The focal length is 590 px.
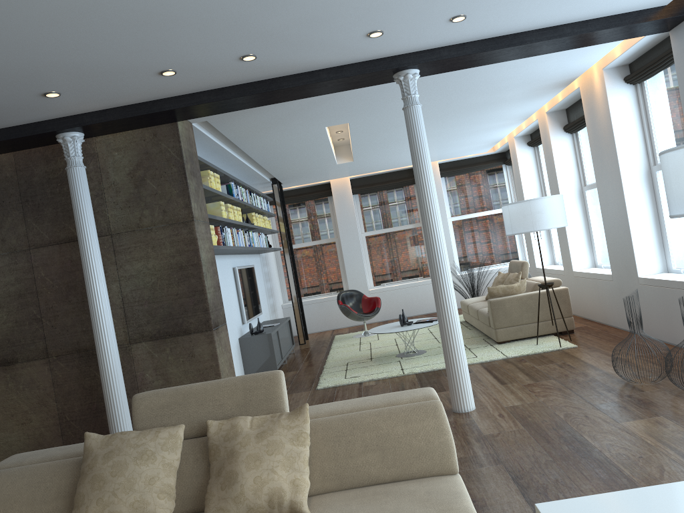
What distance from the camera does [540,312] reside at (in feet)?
24.5

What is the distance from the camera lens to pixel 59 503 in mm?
2834

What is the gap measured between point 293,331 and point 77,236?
7.10 m

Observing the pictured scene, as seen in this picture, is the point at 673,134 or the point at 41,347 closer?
the point at 41,347

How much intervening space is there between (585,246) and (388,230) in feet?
15.1

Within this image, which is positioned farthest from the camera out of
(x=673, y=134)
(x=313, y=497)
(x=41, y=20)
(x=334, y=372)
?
(x=334, y=372)

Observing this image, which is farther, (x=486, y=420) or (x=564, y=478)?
(x=486, y=420)

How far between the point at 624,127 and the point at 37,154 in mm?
6006

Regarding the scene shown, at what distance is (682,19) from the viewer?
4.84m

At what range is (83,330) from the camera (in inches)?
212

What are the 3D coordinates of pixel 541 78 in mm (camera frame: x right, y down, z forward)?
(2172, -1939, 6452)

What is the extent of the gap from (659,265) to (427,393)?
4.68 meters

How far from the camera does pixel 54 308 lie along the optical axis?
17.7ft

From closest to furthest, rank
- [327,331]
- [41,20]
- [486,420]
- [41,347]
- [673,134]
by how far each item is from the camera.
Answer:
[41,20], [486,420], [41,347], [673,134], [327,331]

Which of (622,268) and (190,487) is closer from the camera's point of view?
(190,487)

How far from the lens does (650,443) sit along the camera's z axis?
143 inches

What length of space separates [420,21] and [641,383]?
133 inches

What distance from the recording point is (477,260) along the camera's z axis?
12.3 meters

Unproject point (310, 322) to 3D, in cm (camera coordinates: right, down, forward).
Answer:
(-64, 136, 1211)

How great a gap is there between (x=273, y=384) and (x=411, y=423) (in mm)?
705

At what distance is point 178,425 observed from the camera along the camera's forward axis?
2.87 m

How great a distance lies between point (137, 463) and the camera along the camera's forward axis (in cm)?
273

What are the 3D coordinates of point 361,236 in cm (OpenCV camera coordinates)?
(41, -41, 1238)
